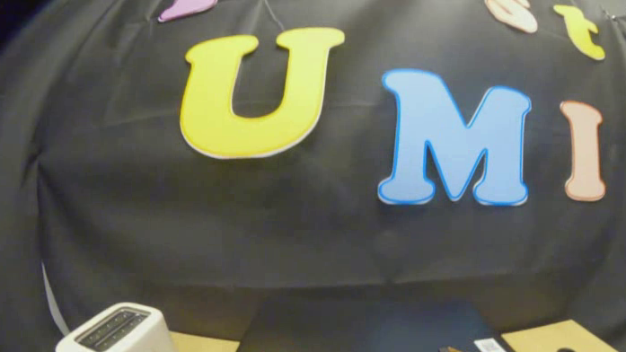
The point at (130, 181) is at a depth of 549 millimeters.
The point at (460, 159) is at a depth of 517 millimeters.
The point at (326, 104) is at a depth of 539 millimeters.
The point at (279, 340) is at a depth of 298 millimeters.
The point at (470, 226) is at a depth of 506 millimeters.
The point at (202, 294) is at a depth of 548 millimeters.
